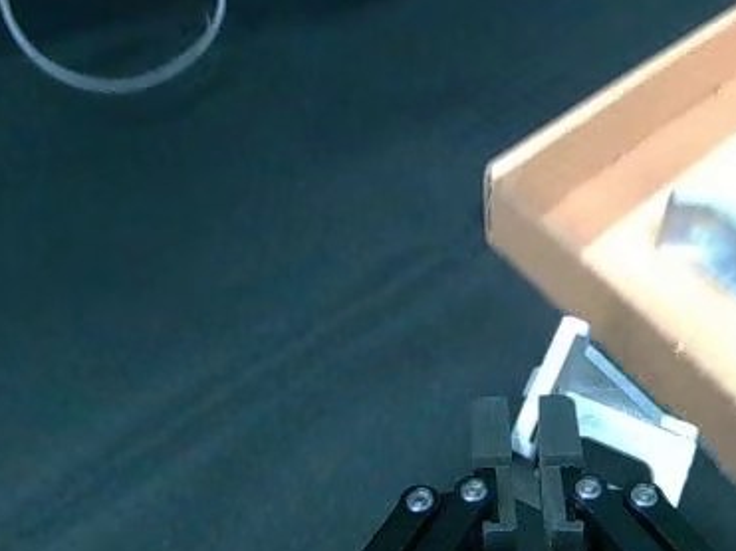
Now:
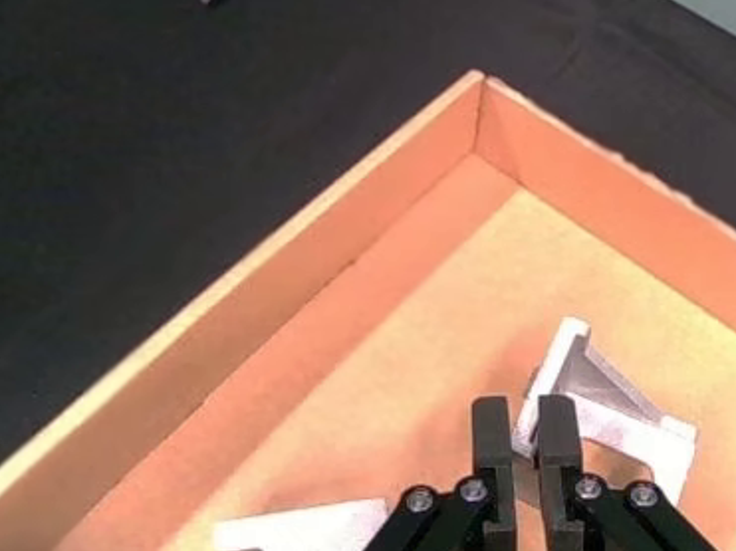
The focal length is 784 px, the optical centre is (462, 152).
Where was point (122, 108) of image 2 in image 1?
out of view
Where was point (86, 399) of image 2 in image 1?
[579, 110]
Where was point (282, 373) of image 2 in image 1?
[674, 148]
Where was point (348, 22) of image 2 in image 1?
out of view
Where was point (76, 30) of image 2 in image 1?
out of view
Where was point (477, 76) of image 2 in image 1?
out of view
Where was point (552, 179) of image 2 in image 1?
out of view
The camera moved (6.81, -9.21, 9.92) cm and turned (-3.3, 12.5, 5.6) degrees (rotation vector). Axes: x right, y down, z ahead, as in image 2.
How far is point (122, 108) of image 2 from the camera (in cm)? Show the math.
In image 1: out of view, so can't triangulate
Depth ≈ 29.4 cm
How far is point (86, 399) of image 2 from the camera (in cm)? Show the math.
In image 1: (579, 110)
Lens distortion: small
Corrected for the turn = (579, 110) rotated by (3.3, -12.5, -5.6) degrees = (401, 62)
Disparity in y = 62 - 399 = -337 px
Pixels from centre = 62 - 152 = -90 px
Depth = (focal length · move down - pixels from centre · move ahead) / disparity = (784 · (-9.21) - (-90) · 9.92) / (-337) = (-7220.64 - (-892.8)) / (-337) = -6327.84 / (-337) = 18.8 cm
